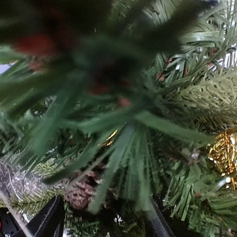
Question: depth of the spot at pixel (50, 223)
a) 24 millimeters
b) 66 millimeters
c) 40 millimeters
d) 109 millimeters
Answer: b

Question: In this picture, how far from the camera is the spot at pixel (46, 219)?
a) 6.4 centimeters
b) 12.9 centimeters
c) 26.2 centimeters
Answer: a

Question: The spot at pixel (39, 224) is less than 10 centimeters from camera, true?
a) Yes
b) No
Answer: a

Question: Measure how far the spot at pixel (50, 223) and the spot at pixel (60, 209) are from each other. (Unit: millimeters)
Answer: 17 millimeters

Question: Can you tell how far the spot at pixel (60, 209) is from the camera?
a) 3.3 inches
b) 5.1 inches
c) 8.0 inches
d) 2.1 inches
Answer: a

